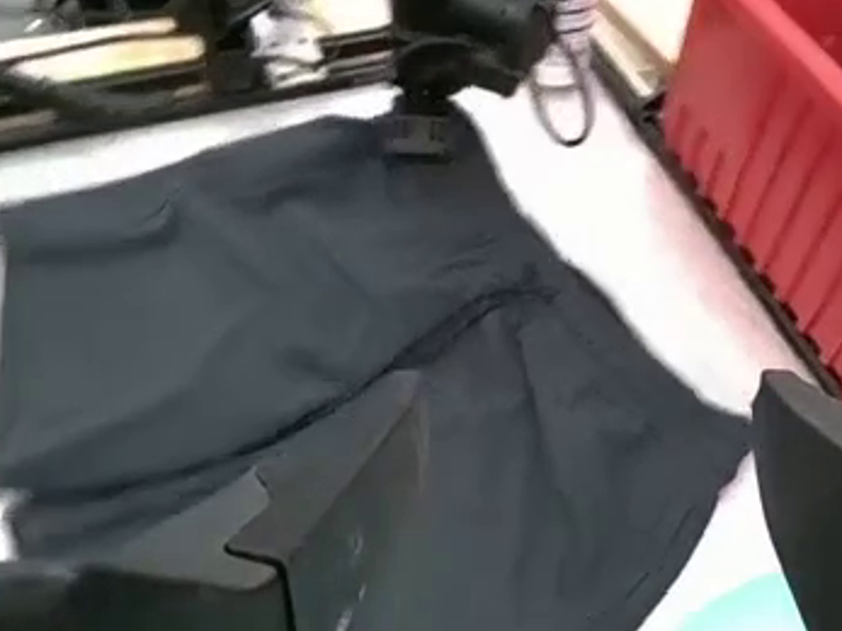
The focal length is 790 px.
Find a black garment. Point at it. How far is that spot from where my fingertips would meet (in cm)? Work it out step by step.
Where the fingertips would meet: at (592, 409), depth ≈ 10.9 cm
Black garment: at (292, 268), depth ≈ 64.6 cm
Forward = object depth - fingertip depth = 64.6 - 10.9 = 53.7 cm
Right of the fingertips ≈ -19.4 cm
Down from the fingertips ≈ -2.4 cm
Total distance = √(forward² + right² + down²) = √(53.7² + (-19.4)² + (-2.4)²) = 57.1 cm
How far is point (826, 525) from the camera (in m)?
0.084
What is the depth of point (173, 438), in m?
0.537
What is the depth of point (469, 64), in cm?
62.9
